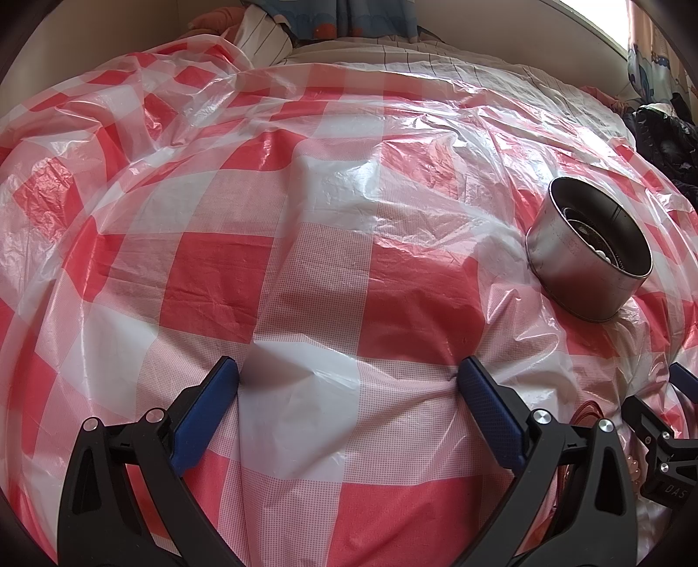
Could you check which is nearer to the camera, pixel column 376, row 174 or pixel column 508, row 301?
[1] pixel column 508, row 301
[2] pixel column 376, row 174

1

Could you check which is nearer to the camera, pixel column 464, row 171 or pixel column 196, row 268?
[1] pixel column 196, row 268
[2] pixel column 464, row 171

1

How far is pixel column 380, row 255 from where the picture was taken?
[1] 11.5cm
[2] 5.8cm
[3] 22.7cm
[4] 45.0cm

1

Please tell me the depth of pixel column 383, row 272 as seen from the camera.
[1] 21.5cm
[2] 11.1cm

2

